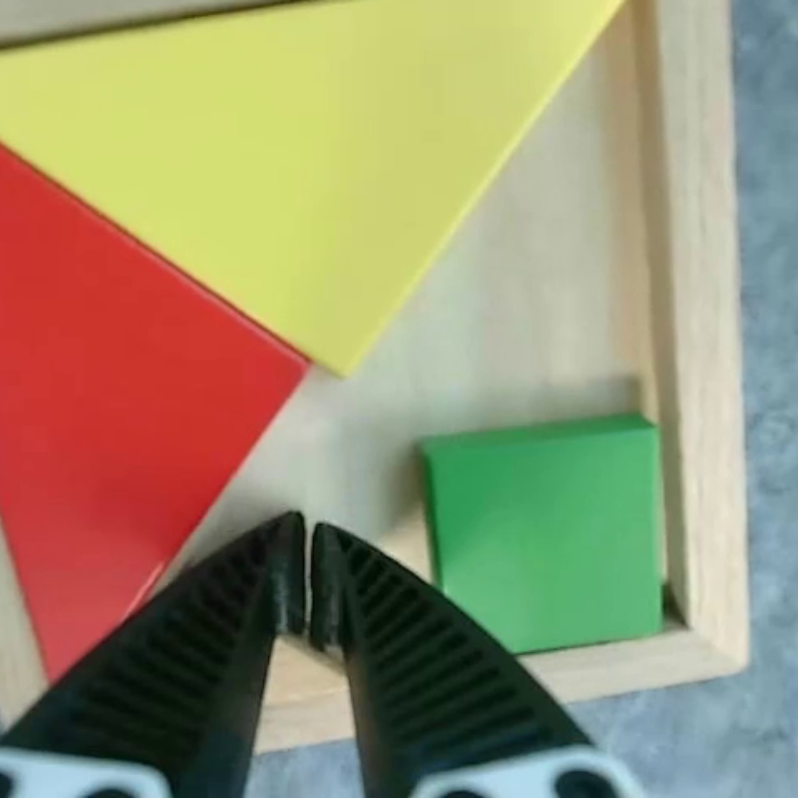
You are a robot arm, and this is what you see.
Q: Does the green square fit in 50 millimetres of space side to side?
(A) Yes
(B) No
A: A
